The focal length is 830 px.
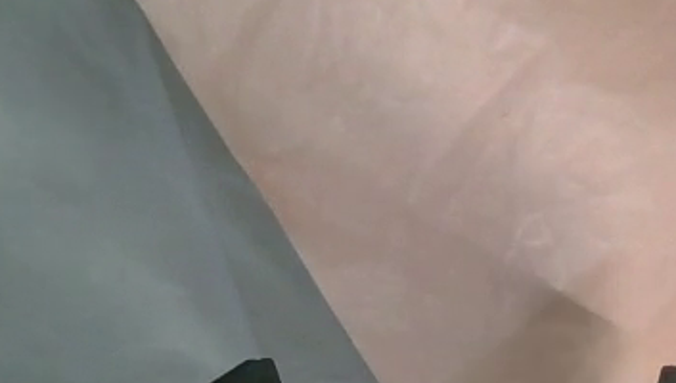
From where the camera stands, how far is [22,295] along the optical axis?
183 millimetres

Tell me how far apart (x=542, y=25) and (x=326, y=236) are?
61mm

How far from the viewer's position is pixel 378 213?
0.17 metres

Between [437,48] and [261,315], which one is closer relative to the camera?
[437,48]

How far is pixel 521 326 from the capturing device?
0.17 m

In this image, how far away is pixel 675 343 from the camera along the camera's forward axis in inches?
6.99

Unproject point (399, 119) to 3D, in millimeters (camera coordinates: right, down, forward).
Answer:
(13, -14, 165)

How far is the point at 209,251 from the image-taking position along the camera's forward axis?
0.18 meters

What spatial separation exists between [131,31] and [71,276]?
5.2 cm

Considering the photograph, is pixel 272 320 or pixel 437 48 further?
pixel 272 320

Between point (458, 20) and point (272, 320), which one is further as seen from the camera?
point (272, 320)

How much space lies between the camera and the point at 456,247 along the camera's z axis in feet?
0.56

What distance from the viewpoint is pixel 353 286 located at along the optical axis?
0.578ft

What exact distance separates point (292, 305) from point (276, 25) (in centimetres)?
6.0

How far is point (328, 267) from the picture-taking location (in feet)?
0.57

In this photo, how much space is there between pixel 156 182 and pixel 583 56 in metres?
0.09

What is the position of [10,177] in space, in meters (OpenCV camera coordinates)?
(-0.064, -0.002, 0.179)

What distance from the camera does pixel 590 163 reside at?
0.17 m

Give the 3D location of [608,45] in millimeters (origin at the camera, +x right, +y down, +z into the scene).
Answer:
(55, -30, 165)

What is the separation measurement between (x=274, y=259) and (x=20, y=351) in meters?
0.06

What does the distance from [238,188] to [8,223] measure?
0.151ft
